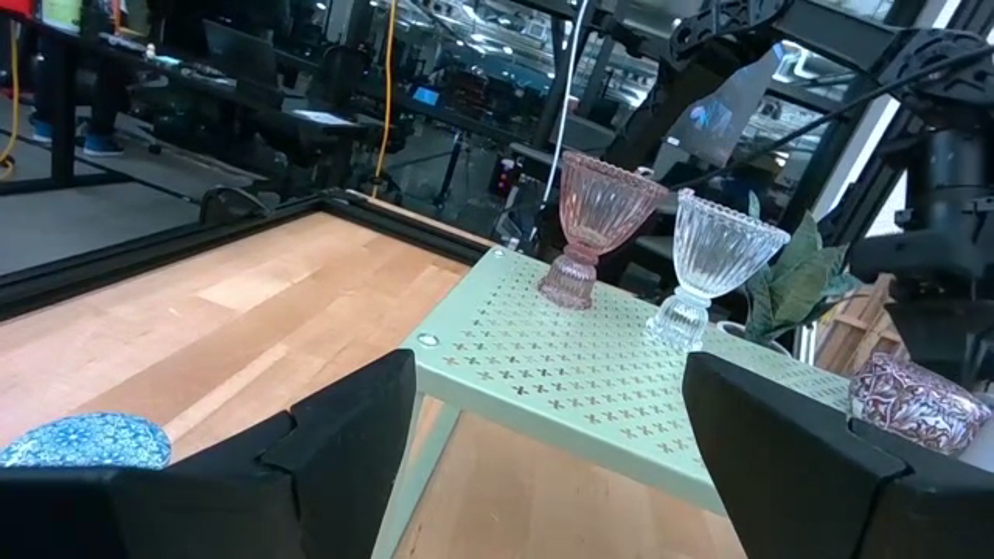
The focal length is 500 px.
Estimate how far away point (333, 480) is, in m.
0.068
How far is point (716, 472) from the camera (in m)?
0.092
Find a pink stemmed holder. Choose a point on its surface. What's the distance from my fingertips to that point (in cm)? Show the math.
Where the fingertips would meet: pixel (548, 372), depth ≈ 11.0 cm
Pink stemmed holder: pixel (609, 199), depth ≈ 29.2 cm
Ahead = object depth - fingertip depth = 29.2 - 11.0 = 18.2 cm
Right of the fingertips ≈ 5.3 cm
Down from the fingertips ≈ -6.9 cm
Total distance = sqrt(ahead^2 + right^2 + down^2) = sqrt(18.2^2 + 5.3^2 + (-6.9)^2) = 20.2 cm
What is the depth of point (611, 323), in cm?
32.3
